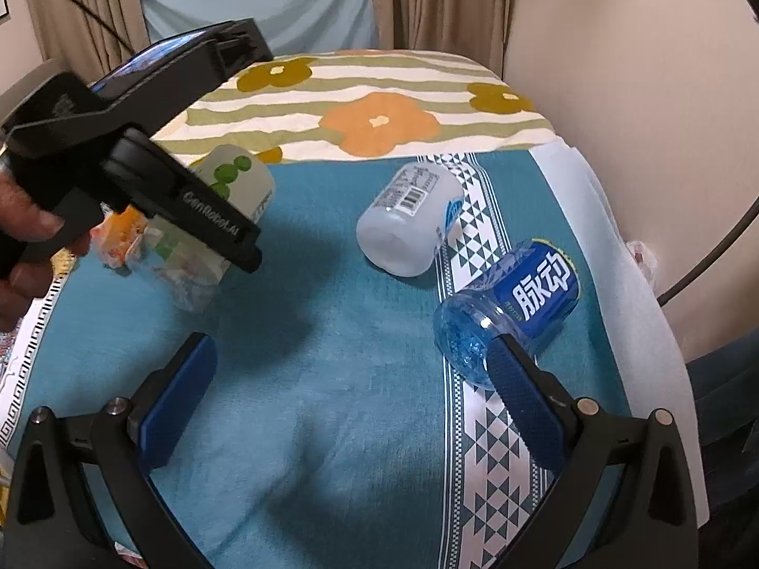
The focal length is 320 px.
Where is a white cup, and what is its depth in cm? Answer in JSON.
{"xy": [411, 224], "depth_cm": 20.3}
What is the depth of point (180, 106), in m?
0.112
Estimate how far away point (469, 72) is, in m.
0.928
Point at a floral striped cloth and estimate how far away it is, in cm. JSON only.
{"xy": [375, 109], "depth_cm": 75.5}
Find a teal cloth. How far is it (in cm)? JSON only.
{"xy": [328, 360], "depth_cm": 20.4}
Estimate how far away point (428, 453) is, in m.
0.160
